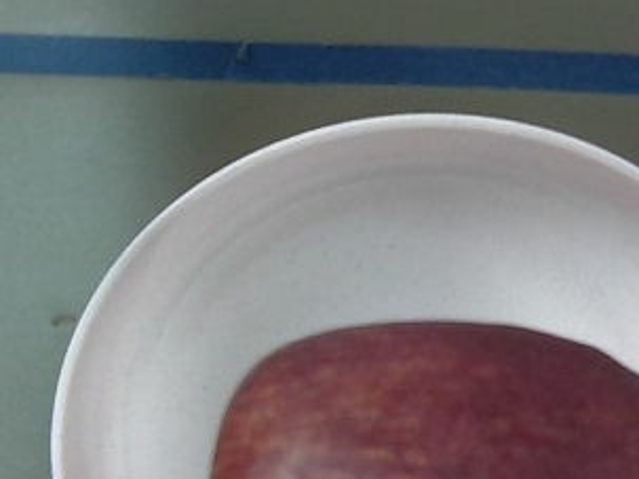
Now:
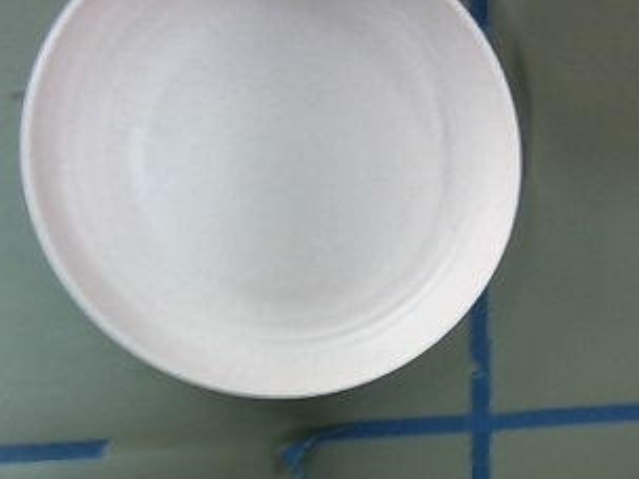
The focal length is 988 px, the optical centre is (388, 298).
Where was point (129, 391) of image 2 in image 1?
out of view
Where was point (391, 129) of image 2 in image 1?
hidden
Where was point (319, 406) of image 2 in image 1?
out of view
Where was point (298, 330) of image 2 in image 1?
out of view
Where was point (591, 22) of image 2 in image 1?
out of view
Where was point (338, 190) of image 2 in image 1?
out of view
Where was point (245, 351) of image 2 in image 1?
out of view
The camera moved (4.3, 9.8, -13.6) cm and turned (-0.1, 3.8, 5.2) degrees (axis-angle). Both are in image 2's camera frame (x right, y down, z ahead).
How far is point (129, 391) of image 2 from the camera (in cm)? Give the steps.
In image 1: out of view, so can't triangulate
Depth ≈ 45.2 cm
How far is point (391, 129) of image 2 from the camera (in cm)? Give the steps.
In image 1: hidden, so can't triangulate
Depth ≈ 41.7 cm
